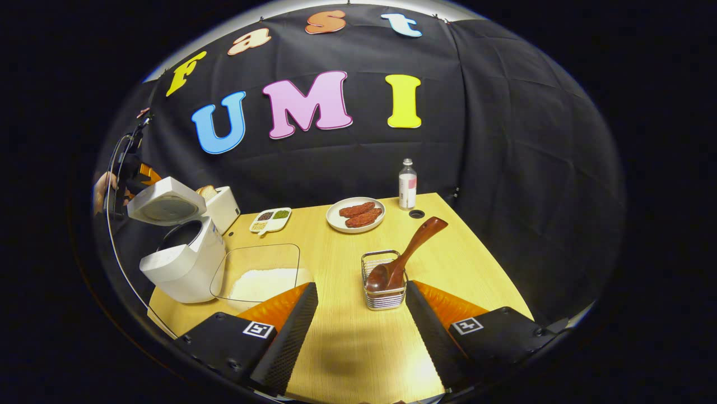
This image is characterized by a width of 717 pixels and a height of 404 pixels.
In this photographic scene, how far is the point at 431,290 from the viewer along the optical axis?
11.3 centimetres

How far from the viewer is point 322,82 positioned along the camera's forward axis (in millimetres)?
569

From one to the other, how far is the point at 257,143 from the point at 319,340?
820mm

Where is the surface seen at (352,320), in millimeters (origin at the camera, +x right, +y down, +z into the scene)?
(-13, 245, 280)

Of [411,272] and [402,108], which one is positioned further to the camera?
[402,108]

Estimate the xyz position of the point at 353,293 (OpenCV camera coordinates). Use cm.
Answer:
(-1.3, 20.9, 34.2)

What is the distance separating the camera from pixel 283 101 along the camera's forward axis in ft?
1.926

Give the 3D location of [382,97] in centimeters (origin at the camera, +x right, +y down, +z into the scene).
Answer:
(9.9, -52.7, 63.3)

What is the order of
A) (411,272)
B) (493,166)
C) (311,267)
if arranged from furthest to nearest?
(493,166) → (311,267) → (411,272)

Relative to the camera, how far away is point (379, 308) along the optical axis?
0.287 m

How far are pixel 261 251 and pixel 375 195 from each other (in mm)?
604

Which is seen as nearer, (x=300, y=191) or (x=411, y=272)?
(x=411, y=272)

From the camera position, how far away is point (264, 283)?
13.97 inches

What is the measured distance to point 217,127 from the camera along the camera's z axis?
555 mm

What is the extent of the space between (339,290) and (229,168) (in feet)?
2.571

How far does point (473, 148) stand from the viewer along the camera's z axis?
0.726 m

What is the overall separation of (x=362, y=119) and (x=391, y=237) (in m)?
0.550

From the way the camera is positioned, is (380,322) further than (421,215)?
No

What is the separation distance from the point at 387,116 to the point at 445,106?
1.008ft

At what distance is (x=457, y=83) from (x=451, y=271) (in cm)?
94.7

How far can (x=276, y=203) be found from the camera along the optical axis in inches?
32.15

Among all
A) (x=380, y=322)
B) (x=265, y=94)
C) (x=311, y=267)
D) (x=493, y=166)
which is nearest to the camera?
(x=380, y=322)

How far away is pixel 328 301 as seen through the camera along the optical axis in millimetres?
326
